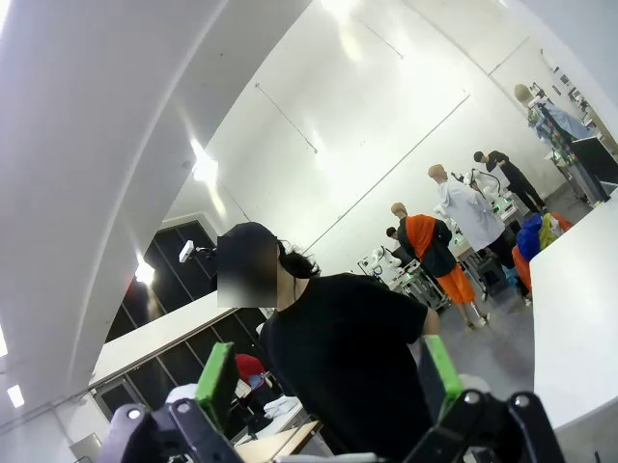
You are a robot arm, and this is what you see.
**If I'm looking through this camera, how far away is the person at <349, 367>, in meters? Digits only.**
0.859

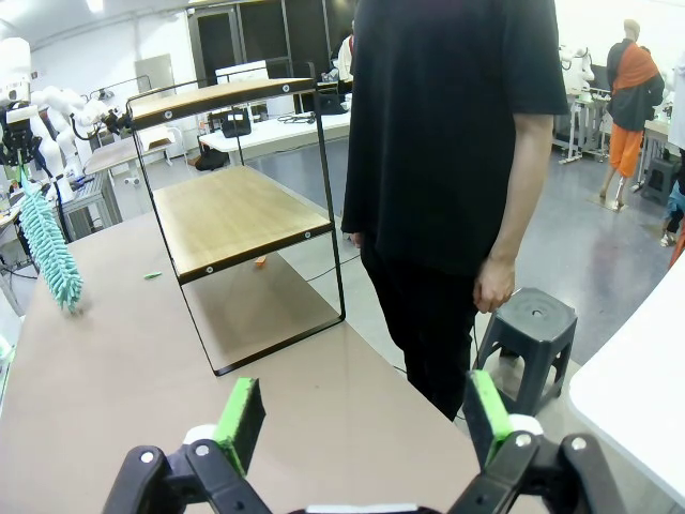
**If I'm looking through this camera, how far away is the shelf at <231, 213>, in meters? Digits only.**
0.553

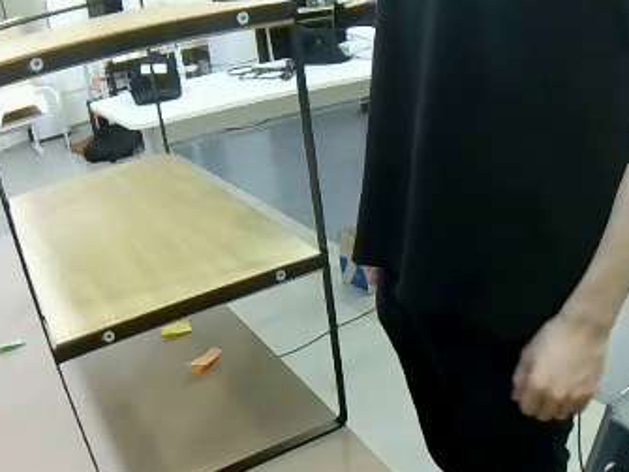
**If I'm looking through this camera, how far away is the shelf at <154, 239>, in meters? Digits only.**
0.563

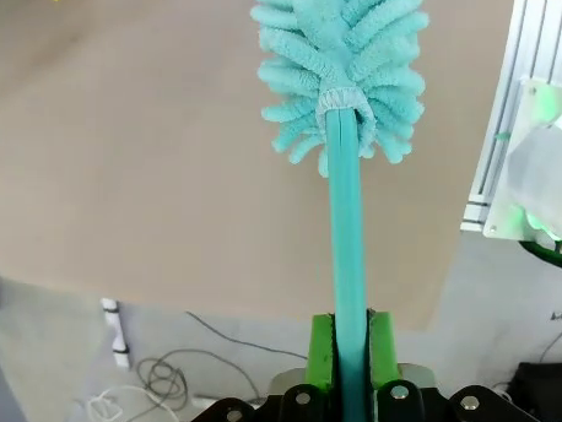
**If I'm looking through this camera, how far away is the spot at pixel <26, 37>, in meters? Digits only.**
0.400

